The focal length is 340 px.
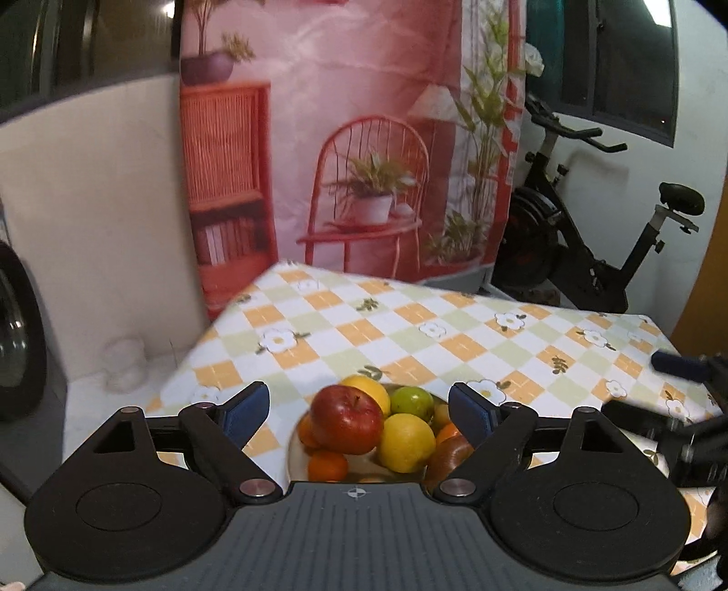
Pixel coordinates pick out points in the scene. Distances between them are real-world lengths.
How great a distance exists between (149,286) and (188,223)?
0.260m

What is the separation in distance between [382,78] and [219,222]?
59.6 centimetres

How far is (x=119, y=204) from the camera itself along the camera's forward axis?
33.02 inches

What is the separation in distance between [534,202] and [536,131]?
33.8 cm

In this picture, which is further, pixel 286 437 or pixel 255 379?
pixel 255 379

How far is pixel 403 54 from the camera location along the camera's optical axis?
785mm

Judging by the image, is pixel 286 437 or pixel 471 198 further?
pixel 471 198

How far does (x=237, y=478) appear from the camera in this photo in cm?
6.3

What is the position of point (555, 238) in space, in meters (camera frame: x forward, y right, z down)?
(1.289, 0.868, -0.304)

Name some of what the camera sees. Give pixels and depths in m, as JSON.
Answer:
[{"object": "shallow pale bowl", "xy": [293, 447], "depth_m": 0.311}, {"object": "green lime", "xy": [412, 404], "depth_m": 0.339}]

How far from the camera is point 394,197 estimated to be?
1029mm

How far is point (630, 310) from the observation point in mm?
1224

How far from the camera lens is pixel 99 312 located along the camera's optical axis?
945 millimetres

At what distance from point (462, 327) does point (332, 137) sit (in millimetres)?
611

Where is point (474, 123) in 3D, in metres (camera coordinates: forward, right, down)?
(1.048, 0.426, -0.664)

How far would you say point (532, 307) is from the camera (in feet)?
2.000

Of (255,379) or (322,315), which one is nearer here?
(255,379)

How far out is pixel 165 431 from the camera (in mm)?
85
